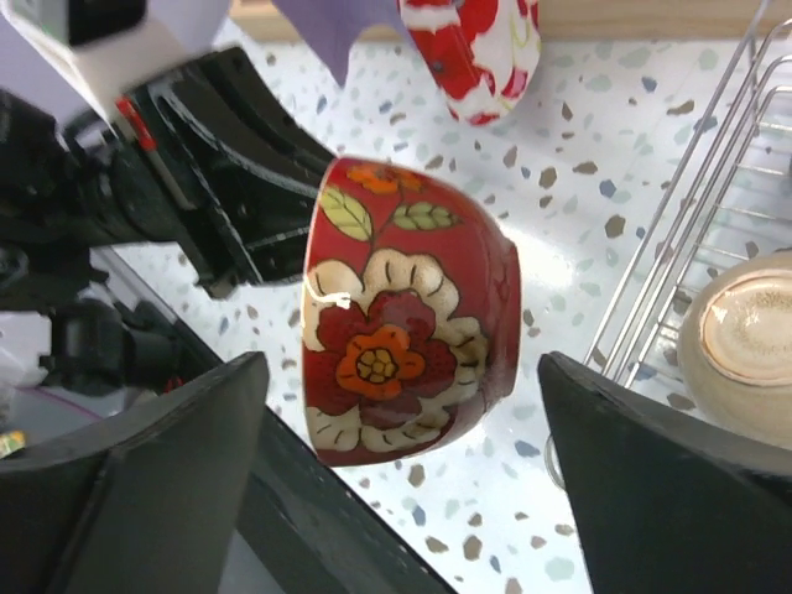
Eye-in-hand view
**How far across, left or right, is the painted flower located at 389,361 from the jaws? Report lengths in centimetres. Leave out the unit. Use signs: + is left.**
0.3

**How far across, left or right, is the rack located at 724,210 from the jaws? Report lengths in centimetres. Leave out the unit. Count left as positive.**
-22.9

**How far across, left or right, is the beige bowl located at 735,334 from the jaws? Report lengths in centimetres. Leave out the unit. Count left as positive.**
-16.6

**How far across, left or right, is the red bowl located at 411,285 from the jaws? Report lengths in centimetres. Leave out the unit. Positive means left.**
-0.3

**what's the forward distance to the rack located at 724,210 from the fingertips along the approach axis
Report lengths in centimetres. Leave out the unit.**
19.0

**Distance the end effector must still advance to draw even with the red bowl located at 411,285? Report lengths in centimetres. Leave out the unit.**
1.0

